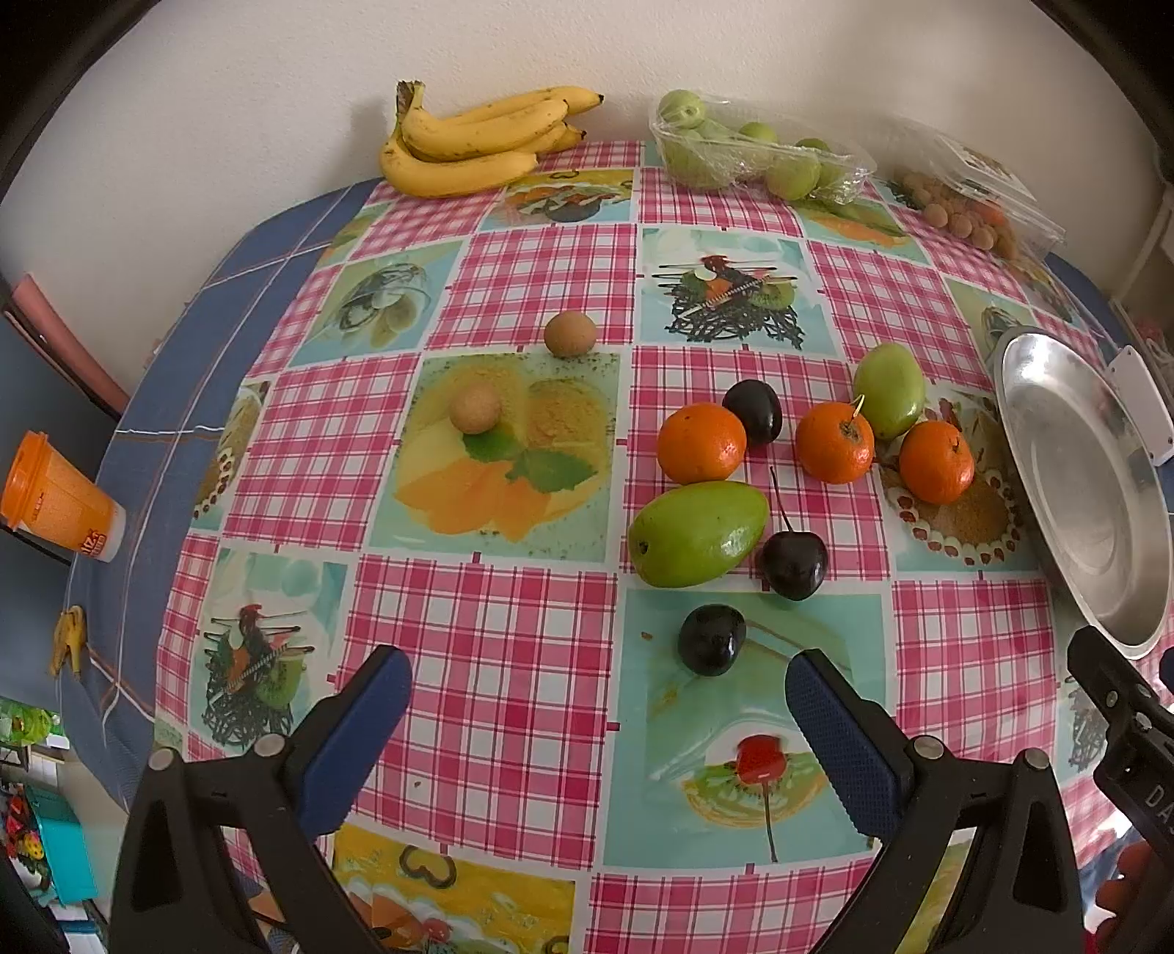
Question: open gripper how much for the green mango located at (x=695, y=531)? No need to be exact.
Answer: ~4 cm

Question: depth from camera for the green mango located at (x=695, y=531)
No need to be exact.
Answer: ~15 cm

